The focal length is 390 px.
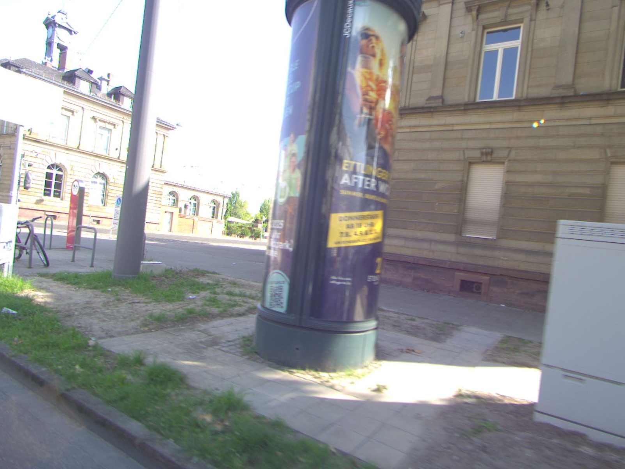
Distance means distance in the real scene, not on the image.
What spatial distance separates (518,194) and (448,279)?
2.95m

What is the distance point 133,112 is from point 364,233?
5561mm

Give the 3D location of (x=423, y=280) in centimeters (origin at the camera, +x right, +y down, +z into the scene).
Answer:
(337, 133, 1146)

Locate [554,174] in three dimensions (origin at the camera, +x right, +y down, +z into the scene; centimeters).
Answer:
(635, -151, 974)

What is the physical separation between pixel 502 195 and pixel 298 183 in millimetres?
8422

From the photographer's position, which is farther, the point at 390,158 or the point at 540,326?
the point at 540,326

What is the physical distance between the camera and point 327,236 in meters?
4.25

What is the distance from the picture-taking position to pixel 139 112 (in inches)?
295

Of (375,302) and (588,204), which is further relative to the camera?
(588,204)

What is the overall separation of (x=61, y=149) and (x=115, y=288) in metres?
31.3

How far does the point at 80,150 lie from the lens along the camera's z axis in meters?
33.5

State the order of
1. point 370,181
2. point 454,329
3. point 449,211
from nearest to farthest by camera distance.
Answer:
point 370,181, point 454,329, point 449,211

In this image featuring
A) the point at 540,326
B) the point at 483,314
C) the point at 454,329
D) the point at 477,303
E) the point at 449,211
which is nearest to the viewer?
the point at 454,329

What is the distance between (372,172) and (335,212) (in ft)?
1.99

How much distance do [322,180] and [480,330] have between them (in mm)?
4219

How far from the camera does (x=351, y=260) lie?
4.17 metres

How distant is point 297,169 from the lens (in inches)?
170

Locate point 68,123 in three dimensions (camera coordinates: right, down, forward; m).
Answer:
(-19.63, -8.64, 32.96)

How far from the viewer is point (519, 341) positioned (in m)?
6.02

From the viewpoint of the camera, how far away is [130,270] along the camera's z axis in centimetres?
748

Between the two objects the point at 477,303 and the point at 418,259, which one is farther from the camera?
the point at 418,259

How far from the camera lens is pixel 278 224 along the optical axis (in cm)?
452

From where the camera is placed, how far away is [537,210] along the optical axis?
32.5ft
